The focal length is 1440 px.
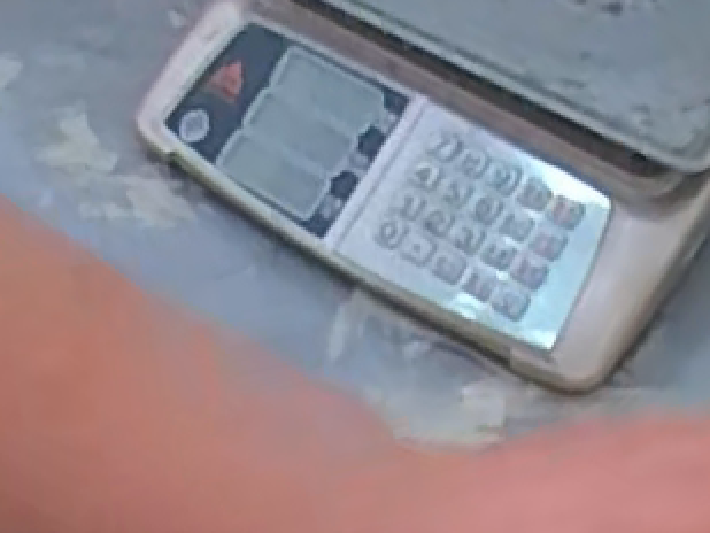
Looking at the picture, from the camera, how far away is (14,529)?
32.1 cm

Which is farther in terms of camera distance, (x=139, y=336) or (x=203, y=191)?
(x=203, y=191)

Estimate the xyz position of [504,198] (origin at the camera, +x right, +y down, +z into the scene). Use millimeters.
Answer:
(84, -38, 804)

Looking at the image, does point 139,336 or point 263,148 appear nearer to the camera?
point 139,336

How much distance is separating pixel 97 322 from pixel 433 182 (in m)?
0.518

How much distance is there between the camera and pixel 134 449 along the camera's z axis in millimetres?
313

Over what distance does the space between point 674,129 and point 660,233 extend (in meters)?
0.058

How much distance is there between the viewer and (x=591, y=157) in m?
0.793

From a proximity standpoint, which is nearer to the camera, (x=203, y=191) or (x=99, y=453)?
(x=99, y=453)

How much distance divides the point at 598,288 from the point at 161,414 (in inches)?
20.04

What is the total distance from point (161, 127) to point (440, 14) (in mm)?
184

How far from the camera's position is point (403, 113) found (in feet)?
2.736

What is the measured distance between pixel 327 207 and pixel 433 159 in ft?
0.230

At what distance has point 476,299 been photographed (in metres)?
0.802

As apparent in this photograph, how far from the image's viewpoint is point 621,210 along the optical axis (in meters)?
0.789

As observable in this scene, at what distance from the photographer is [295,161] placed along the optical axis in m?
0.859

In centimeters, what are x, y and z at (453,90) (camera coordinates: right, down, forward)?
(5.7, -10.2, 82.6)

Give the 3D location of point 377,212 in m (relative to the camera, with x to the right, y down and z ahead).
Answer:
(0.013, -0.031, 0.825)

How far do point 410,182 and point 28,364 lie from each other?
20.80 inches

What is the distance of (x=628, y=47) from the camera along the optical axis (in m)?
0.821

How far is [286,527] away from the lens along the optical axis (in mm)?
322
